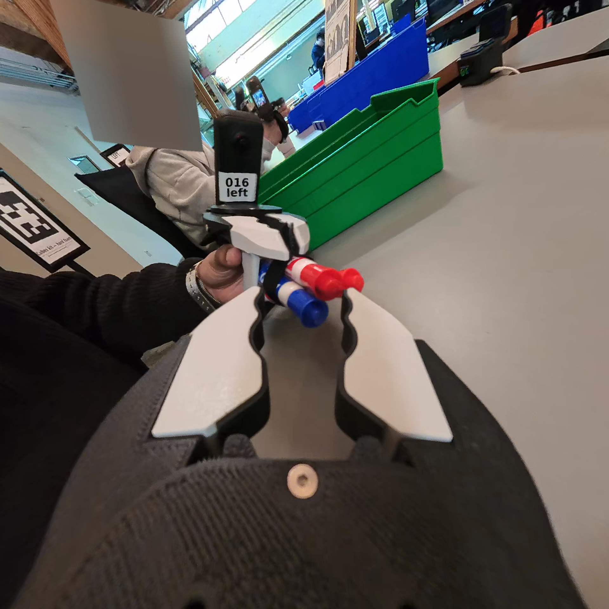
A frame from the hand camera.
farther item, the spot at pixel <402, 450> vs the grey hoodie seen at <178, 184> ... The grey hoodie seen at <178, 184>
